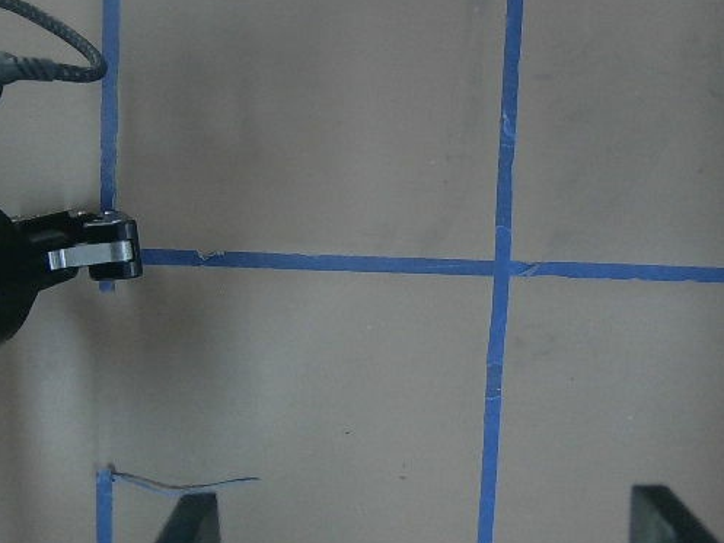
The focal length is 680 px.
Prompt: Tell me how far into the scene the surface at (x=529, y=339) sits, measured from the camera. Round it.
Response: ~44 cm

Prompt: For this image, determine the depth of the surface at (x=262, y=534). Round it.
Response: ~45 cm

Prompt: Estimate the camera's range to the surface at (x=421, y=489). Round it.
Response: ~45 cm

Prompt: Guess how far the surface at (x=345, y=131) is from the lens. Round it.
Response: ~42 cm

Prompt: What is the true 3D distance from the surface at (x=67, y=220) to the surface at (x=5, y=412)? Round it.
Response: ~16 cm

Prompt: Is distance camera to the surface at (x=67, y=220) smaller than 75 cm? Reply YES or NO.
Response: YES

